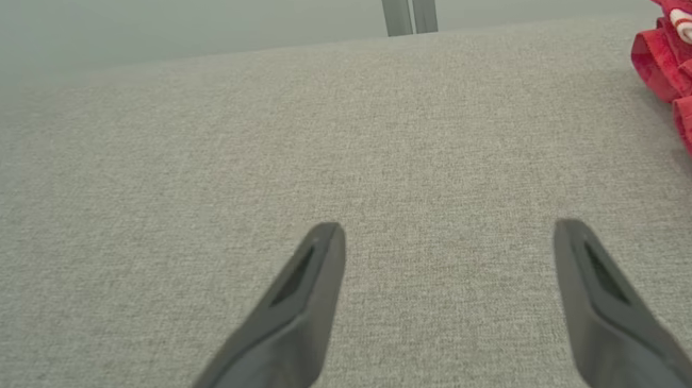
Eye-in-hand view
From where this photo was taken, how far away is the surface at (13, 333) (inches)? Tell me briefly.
9.9 in, roughly.
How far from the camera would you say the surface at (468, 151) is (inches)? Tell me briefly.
About 10.9 in from the camera.
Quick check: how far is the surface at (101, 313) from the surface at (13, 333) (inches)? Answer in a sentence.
It's about 1.6 in.
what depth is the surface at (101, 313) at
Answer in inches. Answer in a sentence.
It's 9.7 in away.
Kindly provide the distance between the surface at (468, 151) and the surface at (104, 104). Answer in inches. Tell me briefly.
approx 11.6 in
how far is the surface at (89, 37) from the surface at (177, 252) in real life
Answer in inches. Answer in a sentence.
That's roughly 27.5 in.
